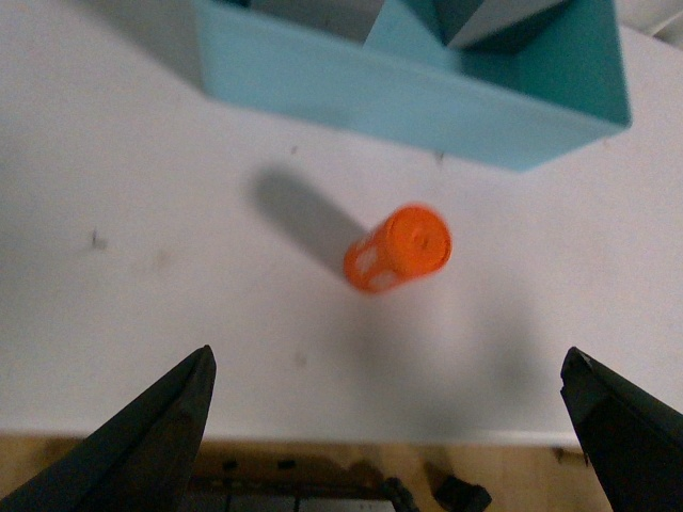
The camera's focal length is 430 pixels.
the orange cylinder at (400, 249) z-depth	24.9 cm.
the spot at (144, 264) camera depth	28.0 cm.
depth of the spot at (90, 254)	27.1 cm.
depth of the blue box at (406, 96)	29.3 cm.
the spot at (28, 310) distance to camera	25.2 cm.
estimated 3D distance, the orange cylinder at (400, 249) to the blue box at (406, 96)	11.6 cm.
